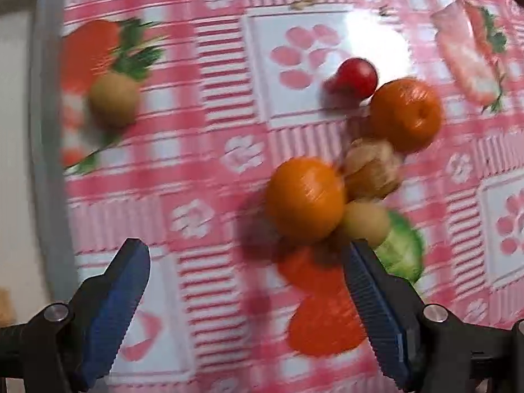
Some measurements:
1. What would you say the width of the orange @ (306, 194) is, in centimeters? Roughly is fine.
4 centimeters.
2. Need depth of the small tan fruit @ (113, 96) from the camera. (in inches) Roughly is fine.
6 inches.
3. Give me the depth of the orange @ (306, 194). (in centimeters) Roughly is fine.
14 centimeters.
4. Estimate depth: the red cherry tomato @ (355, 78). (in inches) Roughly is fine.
7 inches.
